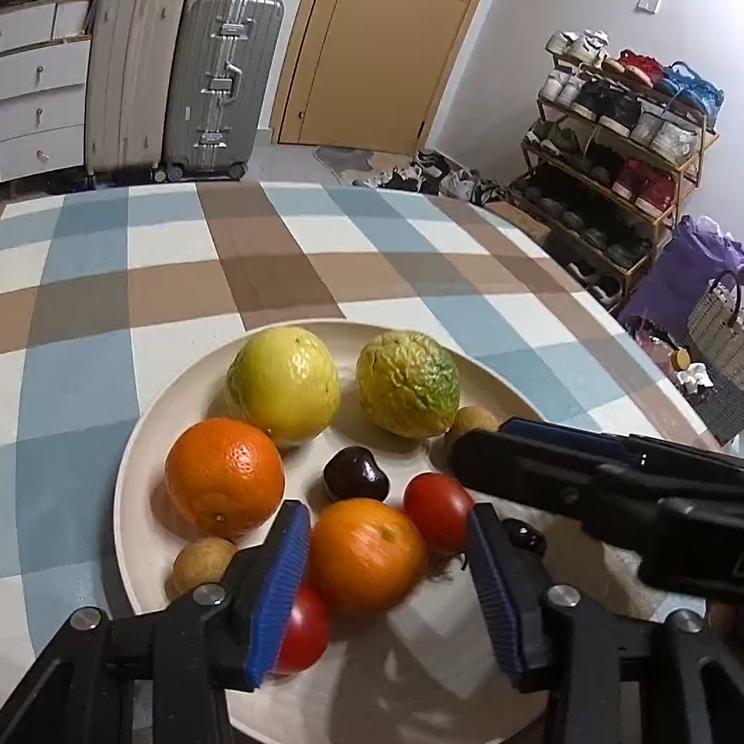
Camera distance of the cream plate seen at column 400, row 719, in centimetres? 11.8 cm
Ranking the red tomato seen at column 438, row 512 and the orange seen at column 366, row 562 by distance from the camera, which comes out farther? the red tomato
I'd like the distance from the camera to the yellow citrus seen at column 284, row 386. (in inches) 6.0 in
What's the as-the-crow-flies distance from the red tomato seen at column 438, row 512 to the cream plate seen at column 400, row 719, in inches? 3.0 in
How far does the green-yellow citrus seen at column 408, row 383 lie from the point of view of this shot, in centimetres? 17.9 cm
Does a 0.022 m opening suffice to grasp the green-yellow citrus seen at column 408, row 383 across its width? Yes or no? no
